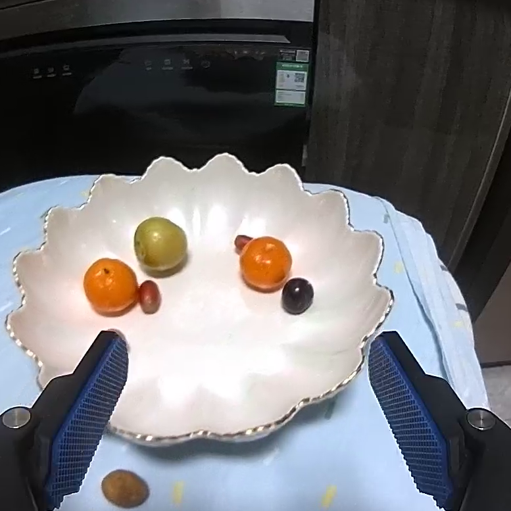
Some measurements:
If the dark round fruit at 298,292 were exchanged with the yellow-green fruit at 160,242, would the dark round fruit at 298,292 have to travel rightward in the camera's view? no
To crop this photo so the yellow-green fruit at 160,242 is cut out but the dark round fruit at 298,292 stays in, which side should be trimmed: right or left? left
